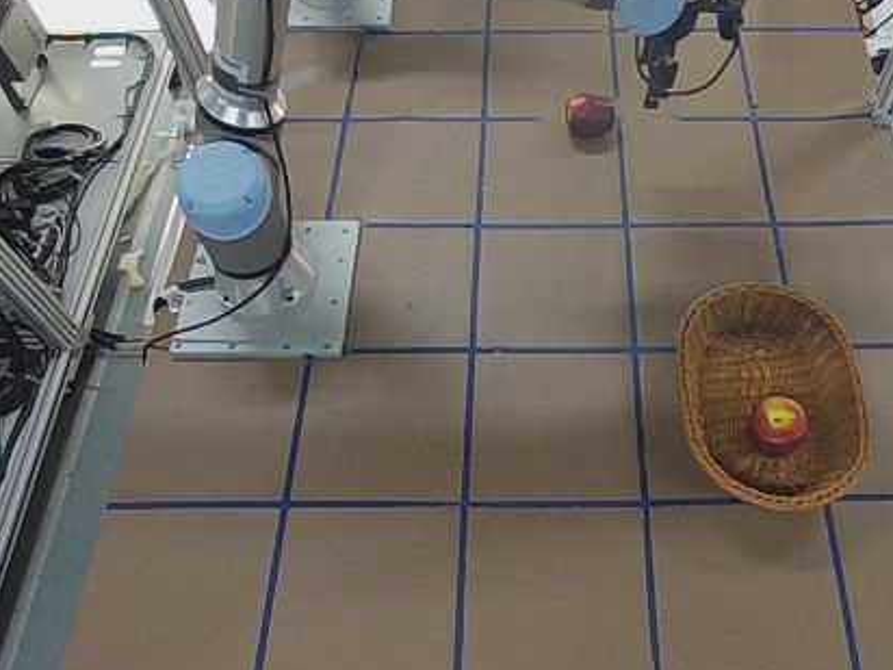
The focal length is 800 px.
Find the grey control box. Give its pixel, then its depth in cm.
(1, 37), 219.7 cm
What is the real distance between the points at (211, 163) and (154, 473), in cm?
42.1
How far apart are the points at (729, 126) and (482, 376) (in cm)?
65.1
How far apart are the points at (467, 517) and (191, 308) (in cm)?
53.9
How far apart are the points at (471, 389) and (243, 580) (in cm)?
39.0
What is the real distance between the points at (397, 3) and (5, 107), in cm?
152.6
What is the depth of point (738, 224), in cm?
129.8
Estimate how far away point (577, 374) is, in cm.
116.0
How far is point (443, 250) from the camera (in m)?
1.273
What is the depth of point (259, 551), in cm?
103.2
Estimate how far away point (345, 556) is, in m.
1.030
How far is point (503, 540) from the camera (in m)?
1.036
